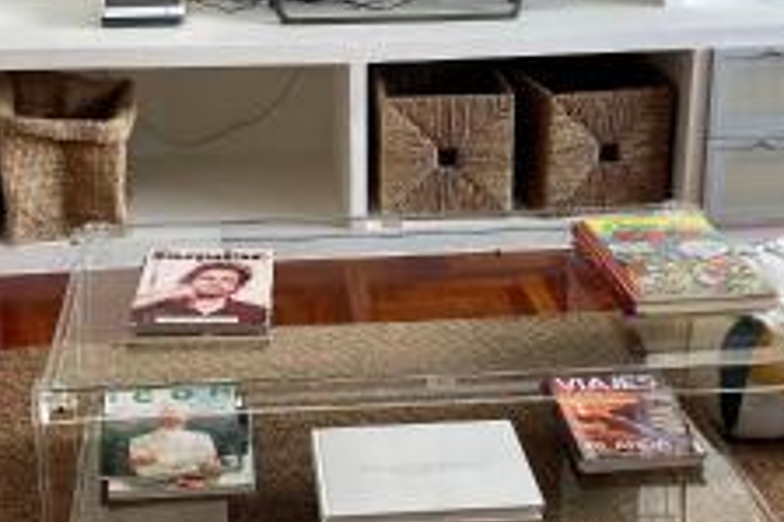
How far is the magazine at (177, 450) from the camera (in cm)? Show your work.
Edges: (98, 442), (253, 442)
Real size ≈ 23.4 cm
Size in the image = 253 - 98 = 155 px
Focal length ≈ 1300 px
Distance = focal length * real size / size in the image = 1300 * 23.4 / 155 = 196.3 cm
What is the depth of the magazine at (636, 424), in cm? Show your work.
Edges: (550, 381), (702, 465)
Real size ≈ 27.3 cm
Size in the image = sqrt((702 - 550)^2 + (465 - 381)^2) = 174 px
Distance = focal length * real size / size in the image = 1300 * 27.3 / 174 = 204.0 cm
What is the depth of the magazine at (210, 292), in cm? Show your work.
Edges: (134, 292), (274, 292)
Real size ≈ 23.3 cm
Size in the image = 274 - 134 = 140 px
Distance = focal length * real size / size in the image = 1300 * 23.3 / 140 = 216.4 cm
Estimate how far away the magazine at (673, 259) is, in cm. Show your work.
Edges: (571, 225), (774, 297)
Real size ≈ 36.2 cm
Size in the image = sqrt((774 - 571)^2 + (297 - 225)^2) = 215 px
Distance = focal length * real size / size in the image = 1300 * 36.2 / 215 = 218.9 cm
